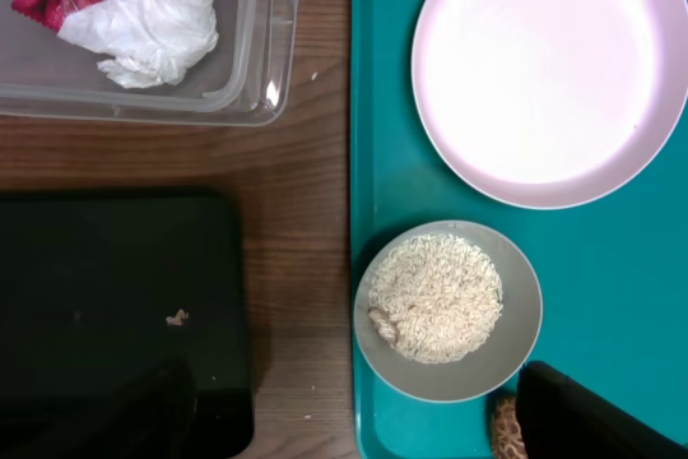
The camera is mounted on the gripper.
<question>Measure the gap from the fingertips to the teal tray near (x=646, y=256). A rough figure will do. Don't use digits.</question>
<answer>Thirty-one centimetres.</answer>
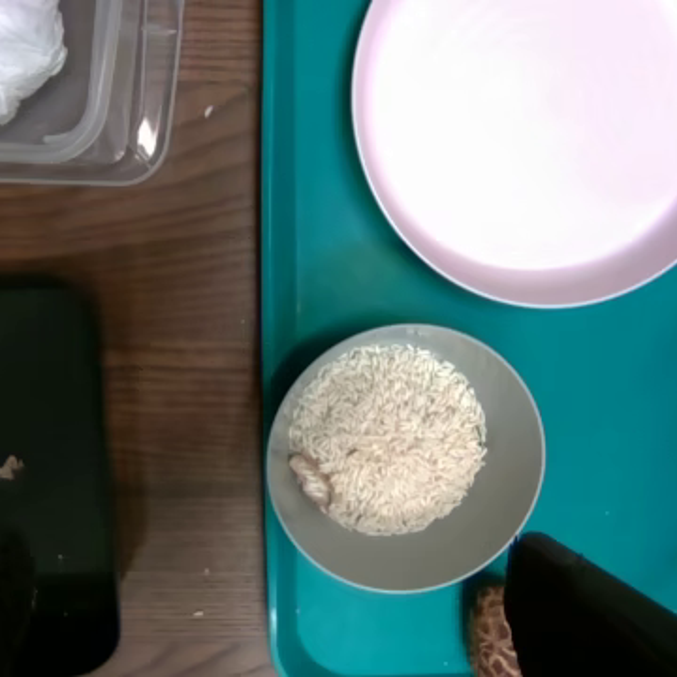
<question>Measure the gap from the fingertips to the teal tray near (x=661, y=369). A rough figure will do. Don't use digits.</question>
<answer>Twenty-nine centimetres.</answer>
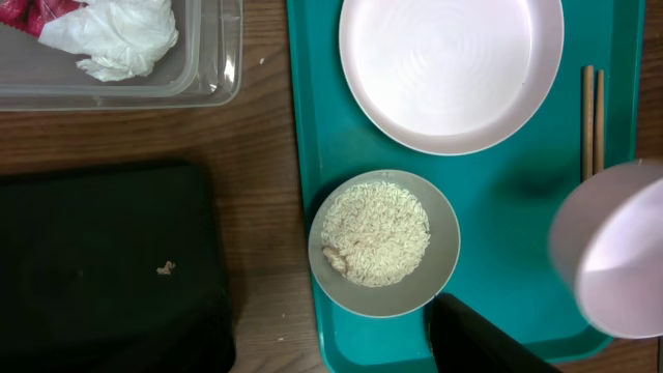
<question>Measure the gap from the fingertips to the teal tray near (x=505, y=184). A rough figure will do. Don't use digits.</question>
<answer>Twenty-seven centimetres.</answer>
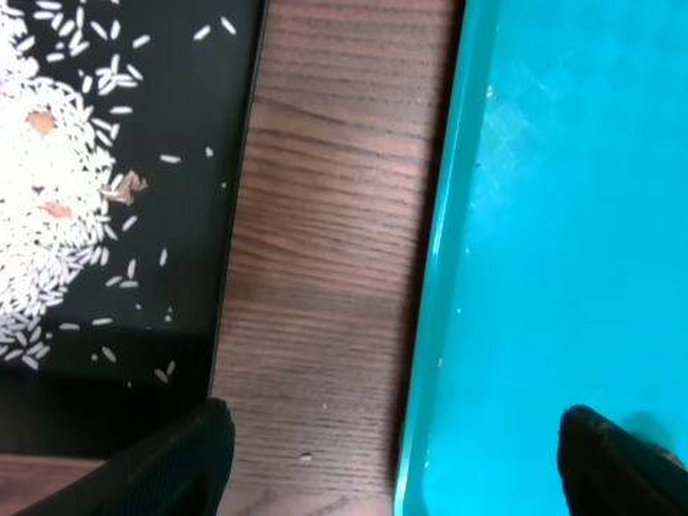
<question>Measure the gap from the fingertips to the teal tray near (x=641, y=284). A rough figure will do. Don't use digits.</question>
<answer>Sixteen centimetres.</answer>
